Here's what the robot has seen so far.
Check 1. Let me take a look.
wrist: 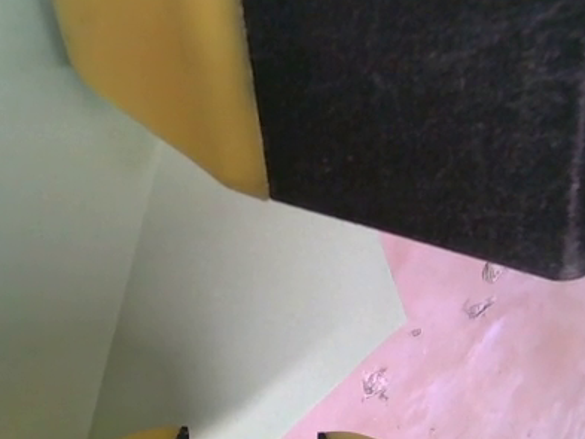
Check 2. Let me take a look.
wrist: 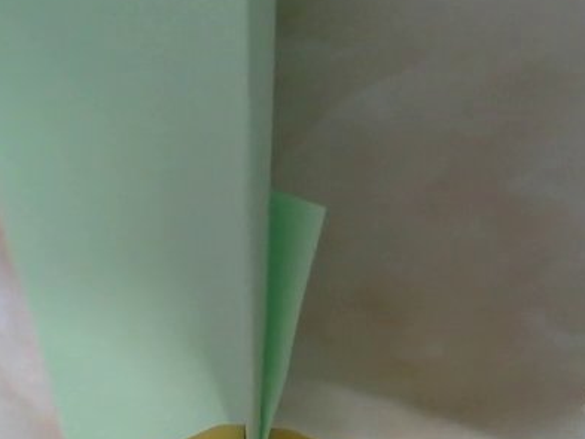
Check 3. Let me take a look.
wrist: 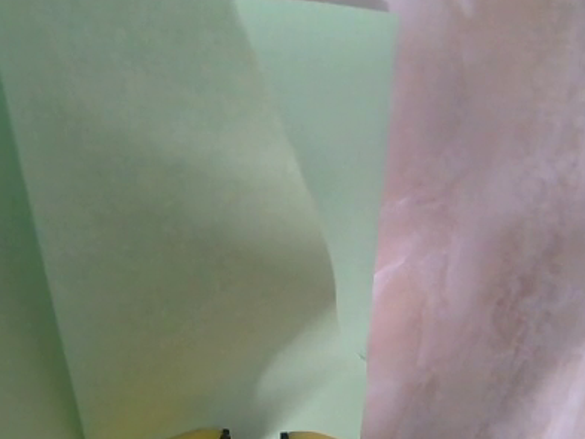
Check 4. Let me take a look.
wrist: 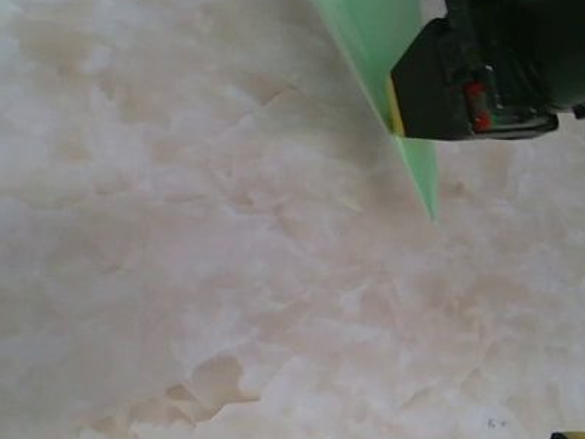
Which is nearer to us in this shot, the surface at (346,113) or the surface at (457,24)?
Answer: The surface at (457,24).
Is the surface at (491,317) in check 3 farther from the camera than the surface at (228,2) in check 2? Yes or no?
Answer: Yes.
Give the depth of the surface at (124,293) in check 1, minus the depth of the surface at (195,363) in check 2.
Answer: -1 inch.
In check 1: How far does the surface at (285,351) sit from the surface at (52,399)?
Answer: 2 inches.
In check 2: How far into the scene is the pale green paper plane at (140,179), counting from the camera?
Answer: 4 inches.
